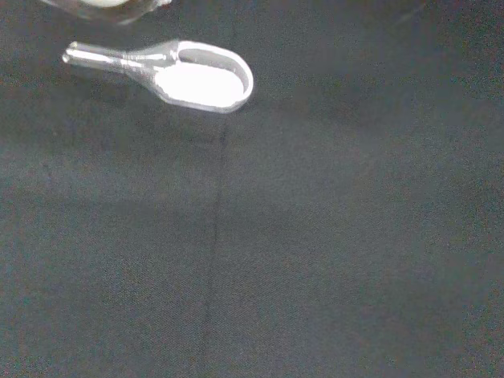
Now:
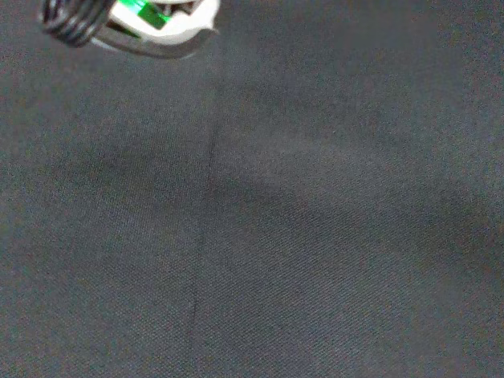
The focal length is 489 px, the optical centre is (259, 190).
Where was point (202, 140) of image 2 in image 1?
[219, 130]
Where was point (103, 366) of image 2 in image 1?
[165, 266]
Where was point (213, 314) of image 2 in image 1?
[228, 238]
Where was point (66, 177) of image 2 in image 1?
[135, 155]
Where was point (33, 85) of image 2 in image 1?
[108, 94]
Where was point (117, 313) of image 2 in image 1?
[171, 237]
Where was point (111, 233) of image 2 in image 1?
[164, 190]
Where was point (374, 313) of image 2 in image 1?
[325, 239]
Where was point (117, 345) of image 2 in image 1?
[172, 255]
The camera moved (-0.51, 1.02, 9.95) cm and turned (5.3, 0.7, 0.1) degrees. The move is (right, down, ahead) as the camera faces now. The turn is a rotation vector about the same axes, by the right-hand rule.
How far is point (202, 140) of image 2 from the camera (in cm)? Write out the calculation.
Same point in image 1: (219, 130)
Lens distortion: small
With the camera's turn undone = (219, 130) rotated by (-5.3, -0.7, -0.1) degrees = (213, 176)
Disparity in y = 176 - 140 = 36 px
Pixels from centre = 176 - 190 = -14 px
Depth = (focal length × move down - pixels from centre × move ahead) / disparity = (489 × 1.02 - (-14) × 9.95) / 36 = (498.78 - (-139.3)) / 36 = 638.08 / 36 = 17.7 cm
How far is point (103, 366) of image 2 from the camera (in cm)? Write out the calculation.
Same point in image 1: (165, 266)
Lens distortion: small
With the camera's turn undone = (165, 266) rotated by (-5.3, -0.7, -0.1) degrees = (157, 314)
Disparity in x = 157 - 103 = 54 px
Pixels from centre = 157 - 259 = -102 px
Depth = (focal length × move right - pixels from centre × move ahead) / disparity = (489 × (-0.51) - (-102) × 9.95) / 54 = (-249.39 - (-1014.9)) / 54 = 765.51 / 54 = 14.2 cm
